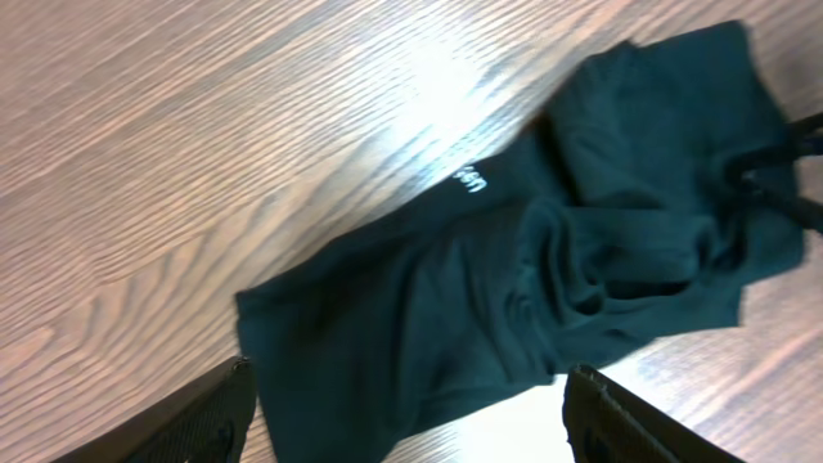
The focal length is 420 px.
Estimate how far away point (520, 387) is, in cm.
29.1
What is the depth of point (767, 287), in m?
0.305
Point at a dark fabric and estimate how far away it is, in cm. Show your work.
Location: (512, 281)
Edges: (243, 349), (786, 143)
Size in pixels = √((786 − 243)² + (349 − 143)²) = 581 px
True size ≈ 40.6 cm
Depth = focal length × true size / size in pixels = 420 × 40.6 / 581 = 29.3 cm
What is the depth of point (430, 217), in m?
0.287
